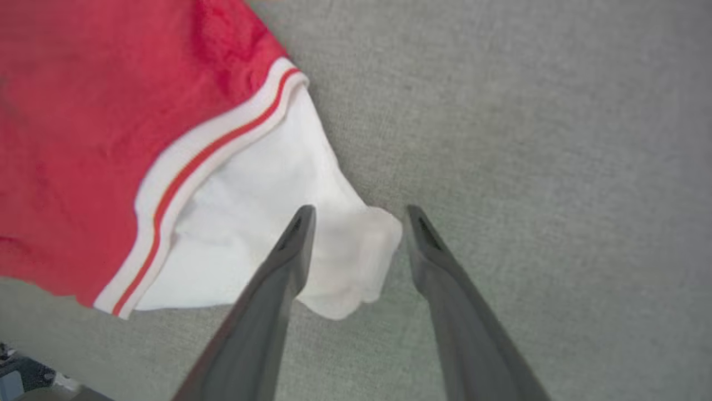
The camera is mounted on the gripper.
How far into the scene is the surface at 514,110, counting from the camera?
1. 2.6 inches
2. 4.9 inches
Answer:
2
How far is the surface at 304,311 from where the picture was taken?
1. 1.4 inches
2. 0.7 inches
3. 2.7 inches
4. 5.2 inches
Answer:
4
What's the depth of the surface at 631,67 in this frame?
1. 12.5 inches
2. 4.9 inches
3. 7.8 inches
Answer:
2
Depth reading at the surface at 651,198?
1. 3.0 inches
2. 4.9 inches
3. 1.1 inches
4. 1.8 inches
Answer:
2
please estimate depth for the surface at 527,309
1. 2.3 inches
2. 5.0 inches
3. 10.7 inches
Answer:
2
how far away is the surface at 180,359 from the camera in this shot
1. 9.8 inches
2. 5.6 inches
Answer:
2
